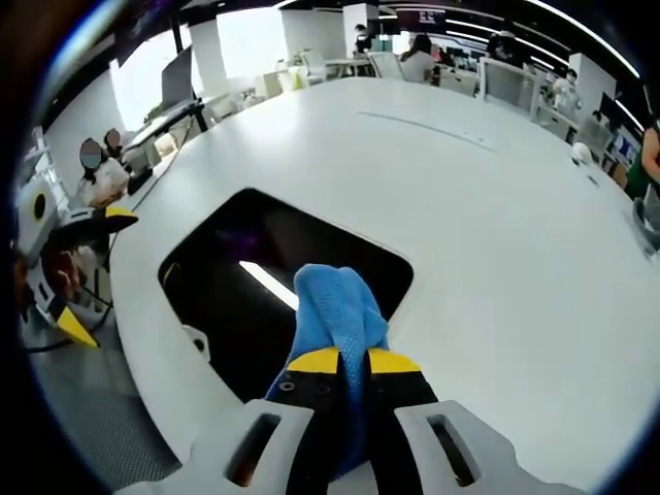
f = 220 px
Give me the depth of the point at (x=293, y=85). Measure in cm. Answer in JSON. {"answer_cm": 293.8}
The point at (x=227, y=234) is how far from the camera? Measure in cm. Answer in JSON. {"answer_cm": 20.4}
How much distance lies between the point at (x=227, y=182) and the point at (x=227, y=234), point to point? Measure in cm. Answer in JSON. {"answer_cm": 12.2}
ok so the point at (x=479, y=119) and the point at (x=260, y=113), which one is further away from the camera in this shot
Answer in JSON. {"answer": "point at (x=260, y=113)"}
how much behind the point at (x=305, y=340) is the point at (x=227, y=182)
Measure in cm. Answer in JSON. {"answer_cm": 16.2}
